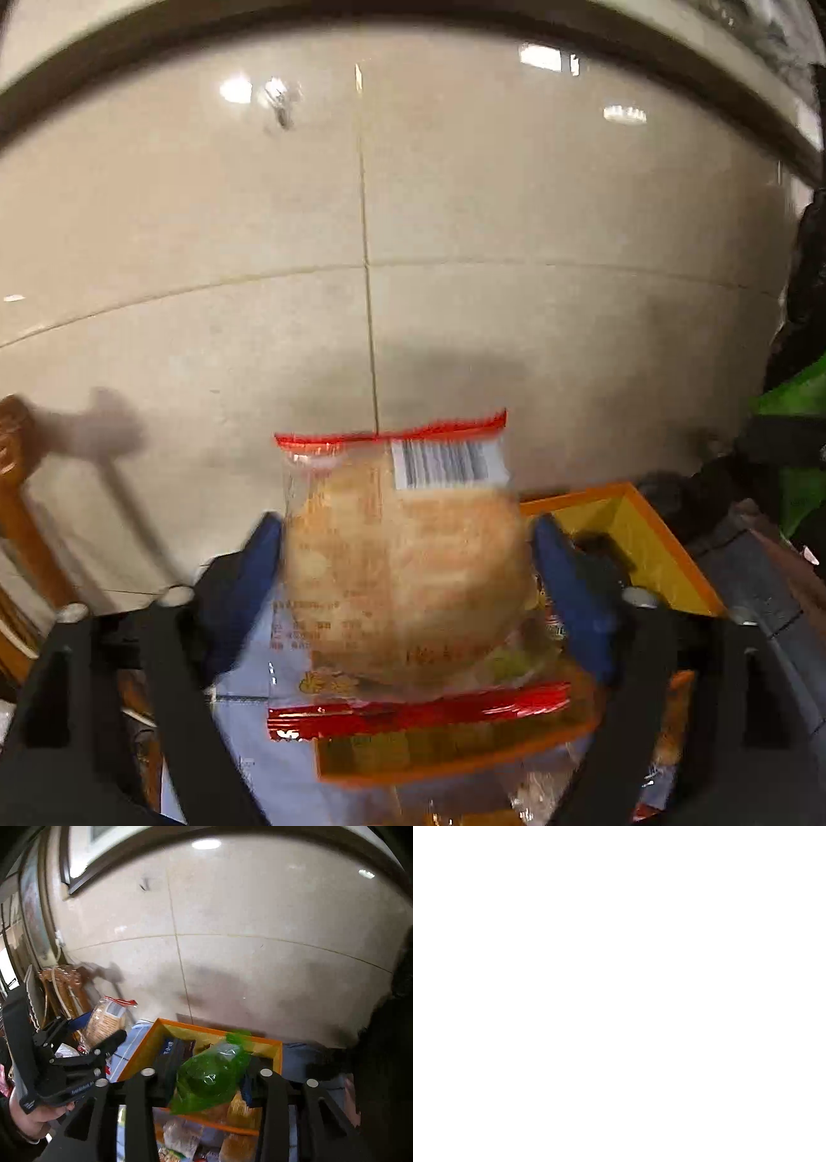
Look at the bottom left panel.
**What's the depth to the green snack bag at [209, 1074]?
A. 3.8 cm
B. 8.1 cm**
B

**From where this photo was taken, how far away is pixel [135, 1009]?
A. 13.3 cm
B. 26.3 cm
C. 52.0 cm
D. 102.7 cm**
C

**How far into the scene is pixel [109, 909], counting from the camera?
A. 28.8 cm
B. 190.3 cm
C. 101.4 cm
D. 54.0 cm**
A

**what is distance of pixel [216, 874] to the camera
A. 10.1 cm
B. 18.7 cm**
B

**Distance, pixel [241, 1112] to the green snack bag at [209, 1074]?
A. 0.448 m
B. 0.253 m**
B

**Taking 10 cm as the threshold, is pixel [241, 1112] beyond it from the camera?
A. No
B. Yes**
B

